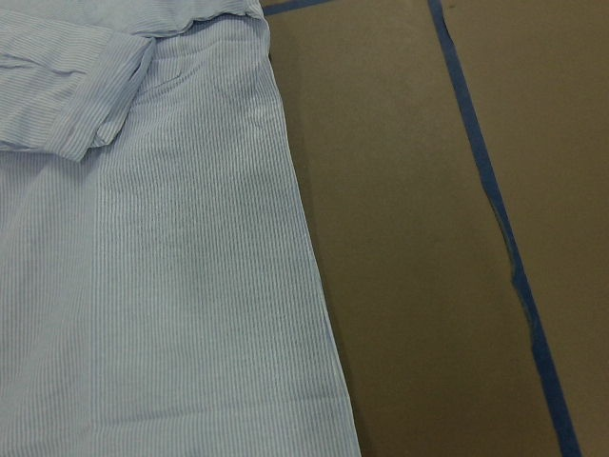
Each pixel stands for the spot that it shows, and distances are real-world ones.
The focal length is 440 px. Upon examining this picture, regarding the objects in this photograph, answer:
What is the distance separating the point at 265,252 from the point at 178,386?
0.101 m

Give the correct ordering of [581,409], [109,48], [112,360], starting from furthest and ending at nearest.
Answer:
1. [109,48]
2. [112,360]
3. [581,409]

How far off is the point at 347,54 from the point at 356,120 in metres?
0.059

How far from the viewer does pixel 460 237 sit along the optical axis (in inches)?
11.21

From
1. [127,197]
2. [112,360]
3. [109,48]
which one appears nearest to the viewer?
[112,360]

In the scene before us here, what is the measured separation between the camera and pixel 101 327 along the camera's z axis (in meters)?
0.295

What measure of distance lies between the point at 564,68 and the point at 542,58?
0.054 feet

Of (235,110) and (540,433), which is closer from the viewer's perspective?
(540,433)

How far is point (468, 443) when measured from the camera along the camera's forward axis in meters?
0.248

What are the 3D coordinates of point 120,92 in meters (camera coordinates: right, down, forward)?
(-0.145, -0.105, 0.345)

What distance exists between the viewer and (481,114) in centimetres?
30.9

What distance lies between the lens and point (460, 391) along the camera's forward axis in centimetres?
25.7

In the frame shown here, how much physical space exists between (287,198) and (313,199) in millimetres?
18

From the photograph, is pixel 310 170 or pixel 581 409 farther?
pixel 310 170

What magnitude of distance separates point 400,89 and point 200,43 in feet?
0.552

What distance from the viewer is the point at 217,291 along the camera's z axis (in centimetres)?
29.4

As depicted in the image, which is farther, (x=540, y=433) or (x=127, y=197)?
(x=127, y=197)

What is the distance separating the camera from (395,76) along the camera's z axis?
12.96 inches

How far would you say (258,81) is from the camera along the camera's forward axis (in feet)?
1.114

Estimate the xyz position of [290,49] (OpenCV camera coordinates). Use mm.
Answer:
(-12, -142, 351)

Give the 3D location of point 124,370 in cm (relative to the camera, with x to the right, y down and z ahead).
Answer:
(-11.8, 9.3, 28.5)

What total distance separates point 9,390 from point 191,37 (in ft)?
0.965

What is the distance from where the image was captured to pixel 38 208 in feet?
1.081
